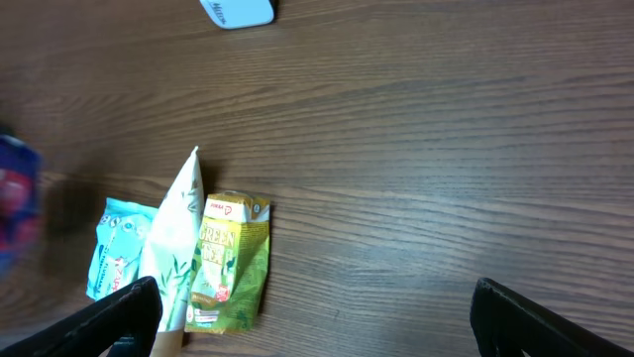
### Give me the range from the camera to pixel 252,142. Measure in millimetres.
About 376 millimetres.

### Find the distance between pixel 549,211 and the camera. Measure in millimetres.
About 268 millimetres.

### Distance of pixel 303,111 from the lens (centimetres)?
About 36.6 centimetres.

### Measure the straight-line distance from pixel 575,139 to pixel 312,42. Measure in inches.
About 11.3 inches.

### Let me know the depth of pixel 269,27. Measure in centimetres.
About 41.7 centimetres.

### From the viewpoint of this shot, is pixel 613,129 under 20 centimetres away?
No.

